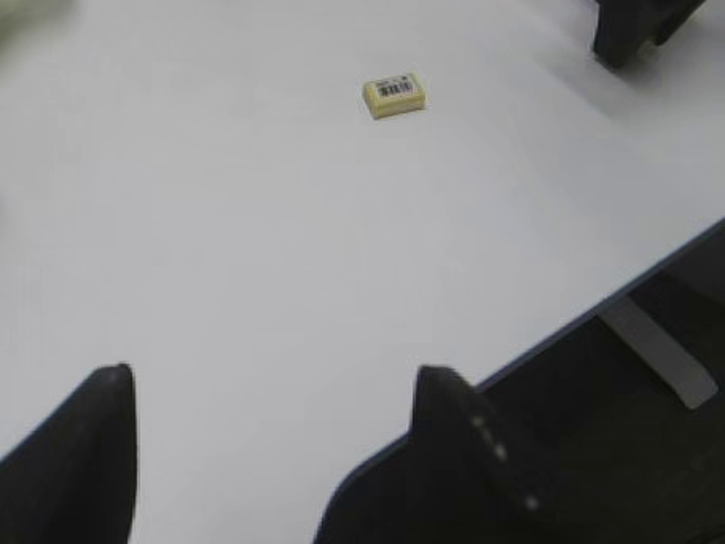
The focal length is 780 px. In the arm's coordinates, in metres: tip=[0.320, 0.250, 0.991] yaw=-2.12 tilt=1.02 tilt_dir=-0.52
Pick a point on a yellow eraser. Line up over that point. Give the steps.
Yellow eraser: at (392, 96)
Spot straight below the gripper: below the picture
Error right in the picture ≈ 0.069 m
Error up in the picture ≈ 0.293 m
Picture right, in the arm's axes = (cos(yaw), sin(yaw)) = (cos(-2.12), sin(-2.12)) = (-0.522, -0.853)
Picture up, in the arm's axes = (-sin(yaw), cos(yaw)) = (0.853, -0.522)
Move = error right × picture right + error up × picture up = 0.069 × (-0.522, -0.853) + 0.293 × (0.853, -0.522) = (0.214, -0.212) m
Target = tip + move = (0.320, 0.250) + (0.214, -0.212) = (0.534, 0.038) m
Distance to move = √(0.214² + (-0.212)²) = 0.301 m
Lined up before the move (within 0.02 m)? 0.301 ≥ 0.02, so no
